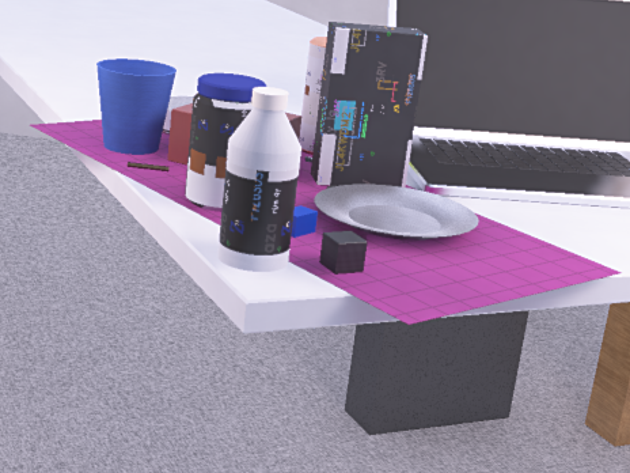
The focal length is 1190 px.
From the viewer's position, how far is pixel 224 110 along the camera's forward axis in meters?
1.13

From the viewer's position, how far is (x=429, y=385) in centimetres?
265.7

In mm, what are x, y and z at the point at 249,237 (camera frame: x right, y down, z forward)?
(-56, 1, 1015)

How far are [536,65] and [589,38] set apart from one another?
0.08m

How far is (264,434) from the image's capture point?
2.58 m

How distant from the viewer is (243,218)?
1011mm

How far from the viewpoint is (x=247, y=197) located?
1005mm

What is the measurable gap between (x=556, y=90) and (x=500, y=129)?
9.3 centimetres

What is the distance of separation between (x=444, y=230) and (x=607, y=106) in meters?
0.51

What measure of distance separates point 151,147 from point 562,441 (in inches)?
65.83

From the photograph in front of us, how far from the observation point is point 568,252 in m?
1.18

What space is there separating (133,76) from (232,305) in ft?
1.31

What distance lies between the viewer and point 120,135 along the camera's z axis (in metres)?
1.32

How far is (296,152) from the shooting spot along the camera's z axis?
100.8 cm

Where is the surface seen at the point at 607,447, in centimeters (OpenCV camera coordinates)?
(65.8, 47.5, 272.0)

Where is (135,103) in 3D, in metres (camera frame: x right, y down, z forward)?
(-0.197, -0.145, 1.300)

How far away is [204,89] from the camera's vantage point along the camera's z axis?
1.14m
